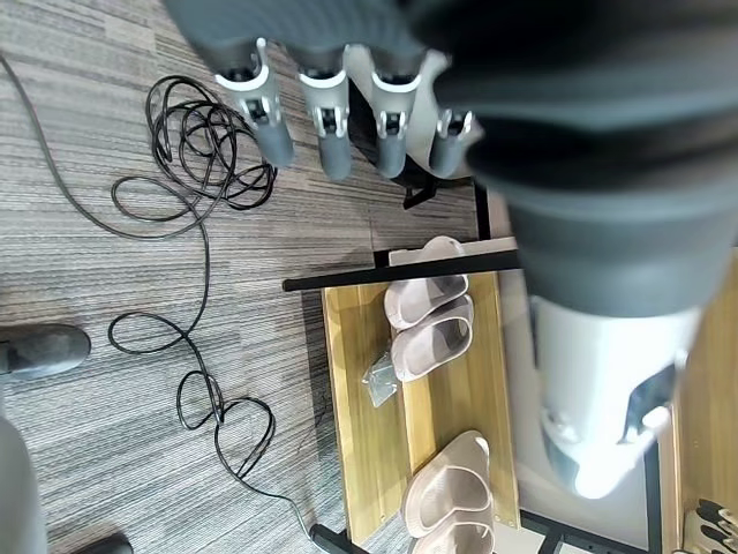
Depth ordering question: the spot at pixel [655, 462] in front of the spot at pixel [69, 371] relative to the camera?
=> yes
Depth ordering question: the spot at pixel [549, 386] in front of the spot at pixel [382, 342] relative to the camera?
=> yes
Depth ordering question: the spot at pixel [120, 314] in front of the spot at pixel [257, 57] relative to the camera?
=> no
